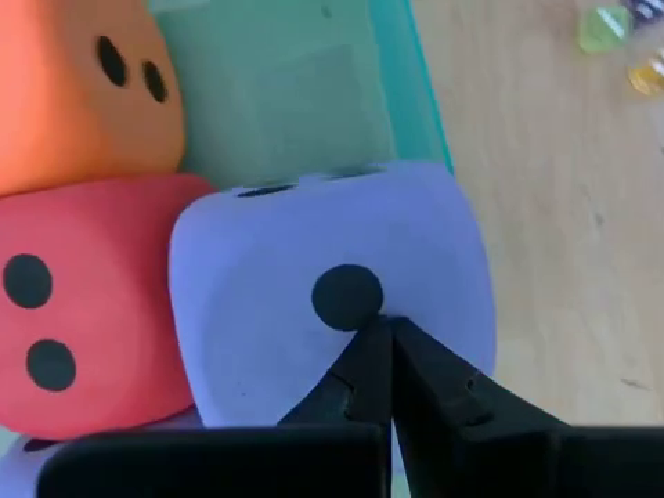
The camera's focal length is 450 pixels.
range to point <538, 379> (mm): 194
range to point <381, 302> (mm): 114
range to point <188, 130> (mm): 207
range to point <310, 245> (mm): 111
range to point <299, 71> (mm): 196
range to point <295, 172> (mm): 201
